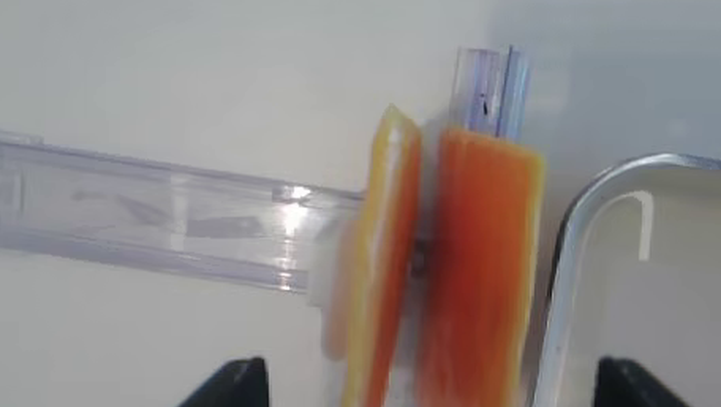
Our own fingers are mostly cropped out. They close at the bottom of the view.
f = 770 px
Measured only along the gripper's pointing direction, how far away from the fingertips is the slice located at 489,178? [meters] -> around 0.068 meters
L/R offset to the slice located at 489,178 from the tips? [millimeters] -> 15 millimeters to the right
